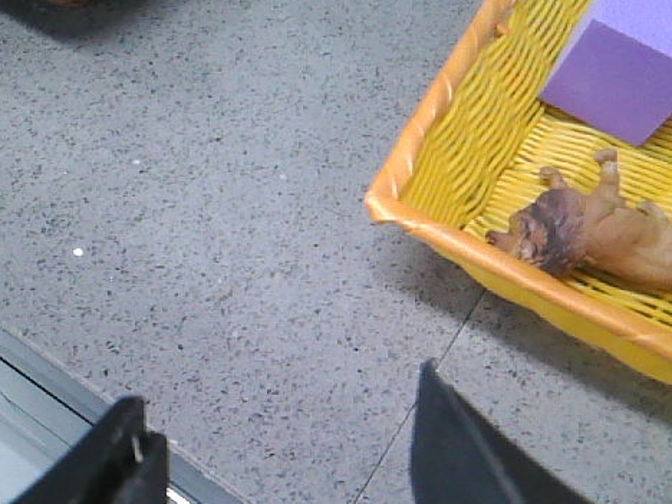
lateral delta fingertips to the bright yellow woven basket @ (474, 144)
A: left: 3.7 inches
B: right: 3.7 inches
B
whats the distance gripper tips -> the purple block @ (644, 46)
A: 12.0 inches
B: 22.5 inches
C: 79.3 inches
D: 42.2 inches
A
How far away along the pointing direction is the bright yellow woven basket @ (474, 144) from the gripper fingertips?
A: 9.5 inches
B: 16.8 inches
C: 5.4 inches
A
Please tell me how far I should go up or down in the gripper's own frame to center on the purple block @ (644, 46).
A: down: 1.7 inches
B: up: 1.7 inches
B
